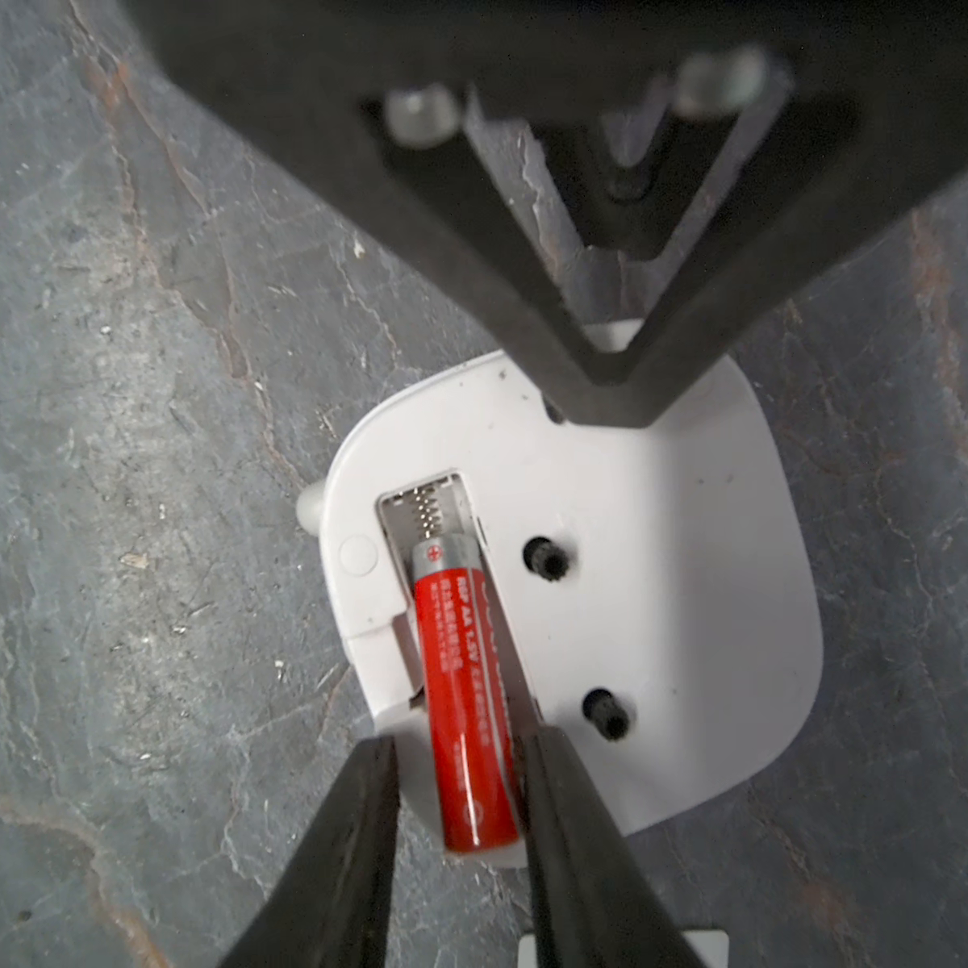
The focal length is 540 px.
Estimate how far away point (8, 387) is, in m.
0.128
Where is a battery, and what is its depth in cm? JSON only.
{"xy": [465, 694], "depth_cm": 9.7}
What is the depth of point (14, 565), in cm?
13.0
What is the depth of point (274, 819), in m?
0.137
